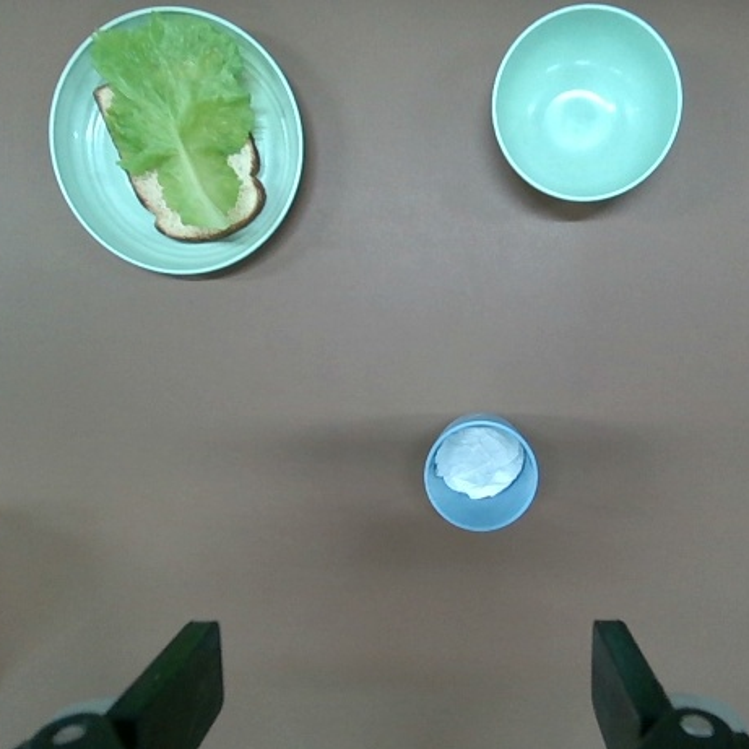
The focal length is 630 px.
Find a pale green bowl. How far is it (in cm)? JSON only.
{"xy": [585, 106], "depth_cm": 48.8}
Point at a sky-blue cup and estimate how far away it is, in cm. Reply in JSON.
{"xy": [467, 512], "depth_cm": 48.0}
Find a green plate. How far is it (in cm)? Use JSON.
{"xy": [95, 186], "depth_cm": 50.7}
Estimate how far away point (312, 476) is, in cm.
55.3
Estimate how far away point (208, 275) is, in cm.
52.8
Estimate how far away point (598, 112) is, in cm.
48.8
